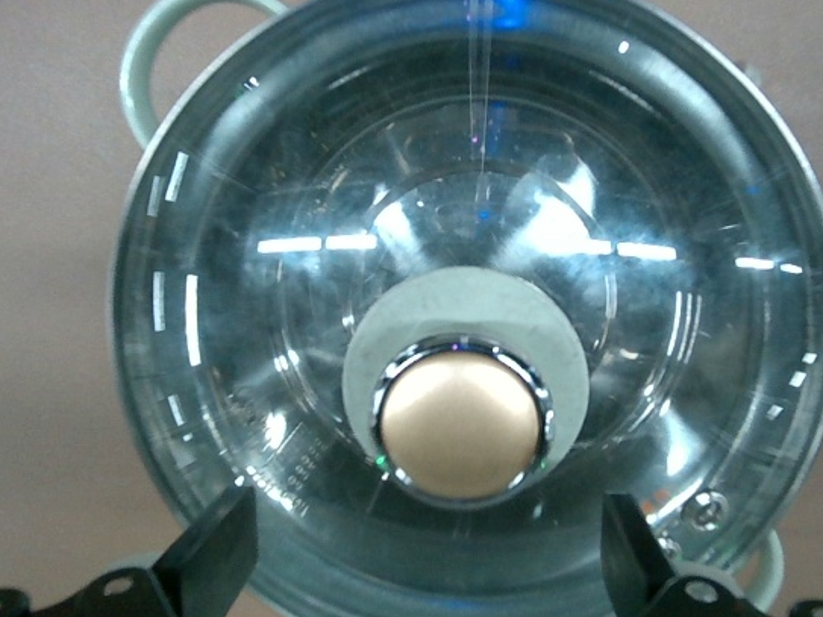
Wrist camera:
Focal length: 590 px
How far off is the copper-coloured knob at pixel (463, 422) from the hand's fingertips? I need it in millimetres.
45 mm

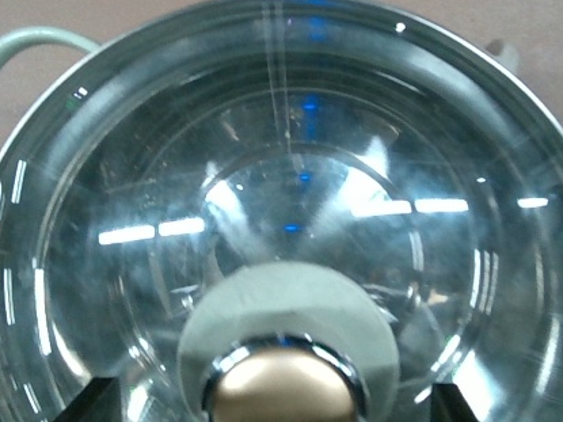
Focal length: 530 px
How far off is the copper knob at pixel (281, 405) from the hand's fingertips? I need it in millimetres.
31 mm

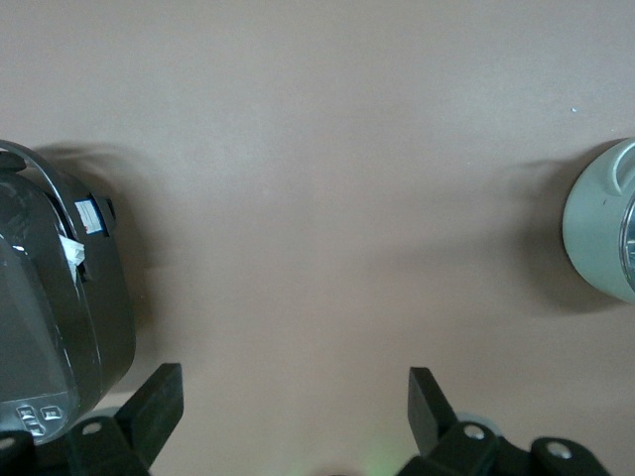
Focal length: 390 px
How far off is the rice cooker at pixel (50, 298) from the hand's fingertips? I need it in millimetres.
407 mm

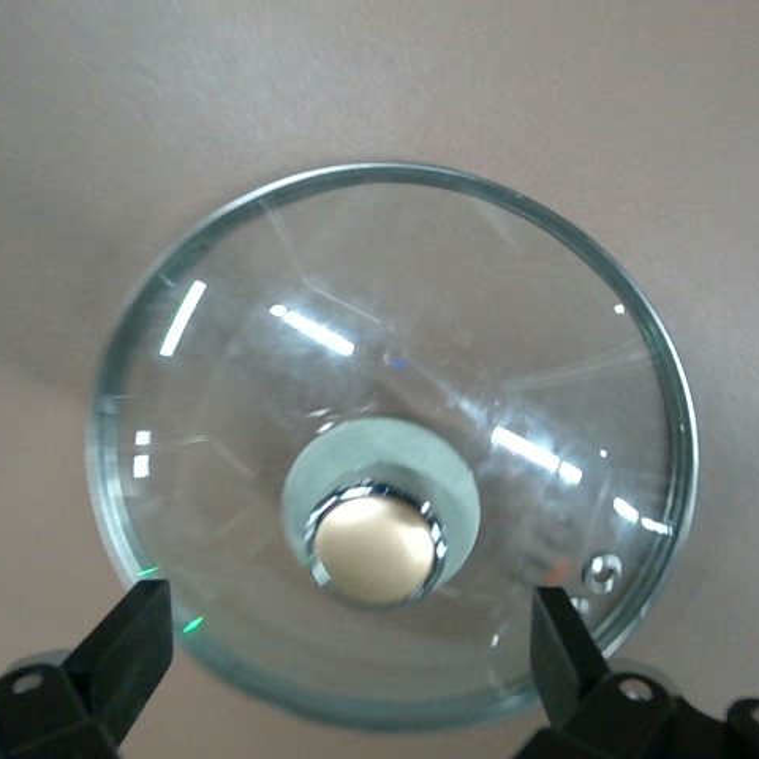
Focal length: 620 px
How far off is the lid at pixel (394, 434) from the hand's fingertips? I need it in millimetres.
59 mm

